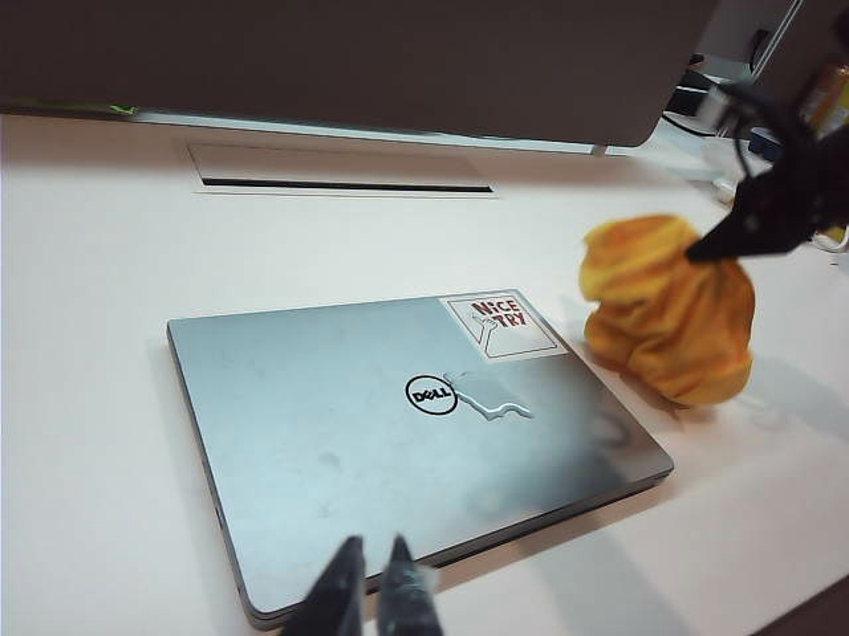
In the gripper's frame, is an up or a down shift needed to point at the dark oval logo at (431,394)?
down
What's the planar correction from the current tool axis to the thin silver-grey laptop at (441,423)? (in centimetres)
right: 1.0 / down: 19.2
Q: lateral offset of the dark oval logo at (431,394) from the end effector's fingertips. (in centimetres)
right: 0.3
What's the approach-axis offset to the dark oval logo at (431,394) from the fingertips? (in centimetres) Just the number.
30.0
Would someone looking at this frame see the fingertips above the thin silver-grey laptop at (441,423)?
no
